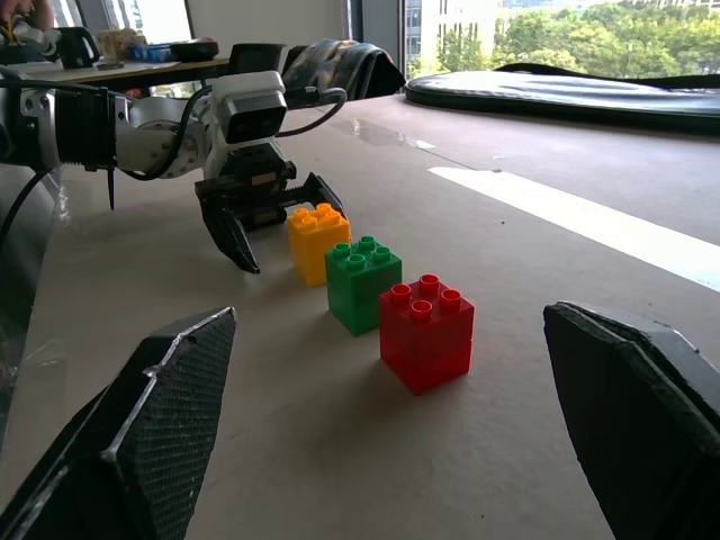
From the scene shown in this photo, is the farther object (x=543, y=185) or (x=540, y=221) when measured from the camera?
(x=543, y=185)

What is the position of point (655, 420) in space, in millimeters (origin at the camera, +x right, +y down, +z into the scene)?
(44, 21, 64)

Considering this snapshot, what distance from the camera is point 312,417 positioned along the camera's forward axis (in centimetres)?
18.8

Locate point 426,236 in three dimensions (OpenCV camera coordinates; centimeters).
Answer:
(5.4, -2.5, 32.4)

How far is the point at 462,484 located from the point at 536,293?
13.1cm

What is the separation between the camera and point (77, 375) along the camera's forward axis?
0.22m

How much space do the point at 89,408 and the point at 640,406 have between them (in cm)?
8.1

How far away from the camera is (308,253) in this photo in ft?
0.88

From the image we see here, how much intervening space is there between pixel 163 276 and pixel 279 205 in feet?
0.33

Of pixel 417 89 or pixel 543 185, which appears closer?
pixel 543 185

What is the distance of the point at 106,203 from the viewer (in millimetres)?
429

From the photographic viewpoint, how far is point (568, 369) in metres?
0.09

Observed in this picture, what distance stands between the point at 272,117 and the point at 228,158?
4.4 centimetres

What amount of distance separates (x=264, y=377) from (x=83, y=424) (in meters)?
0.15

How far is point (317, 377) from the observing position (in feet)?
0.69

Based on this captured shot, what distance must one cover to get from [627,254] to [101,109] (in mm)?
388

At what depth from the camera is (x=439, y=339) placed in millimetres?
185

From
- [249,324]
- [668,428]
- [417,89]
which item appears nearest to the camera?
[668,428]

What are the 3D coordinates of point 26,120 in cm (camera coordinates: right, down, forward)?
(-23.8, -11.0, 32.3)

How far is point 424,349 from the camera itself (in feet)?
0.60

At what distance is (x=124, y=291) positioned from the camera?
0.29 meters

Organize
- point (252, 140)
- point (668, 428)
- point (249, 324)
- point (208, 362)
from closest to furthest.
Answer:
point (668, 428) < point (208, 362) < point (249, 324) < point (252, 140)

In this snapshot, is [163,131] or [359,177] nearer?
[163,131]
